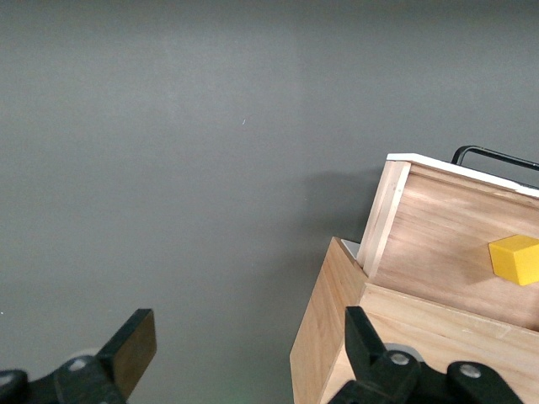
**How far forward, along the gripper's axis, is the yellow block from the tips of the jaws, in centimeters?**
24.9 cm

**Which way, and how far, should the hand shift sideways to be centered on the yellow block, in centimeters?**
Right 32.1 cm

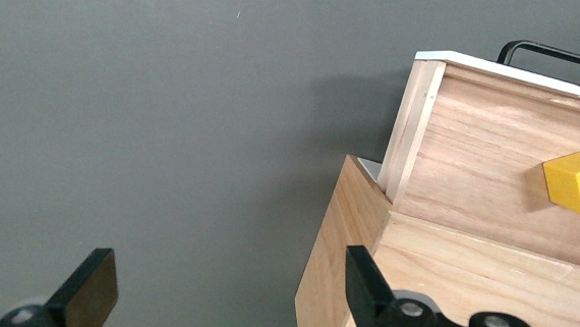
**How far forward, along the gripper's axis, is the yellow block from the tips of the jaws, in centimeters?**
25.5 cm

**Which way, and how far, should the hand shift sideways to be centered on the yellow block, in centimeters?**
Right 33.5 cm

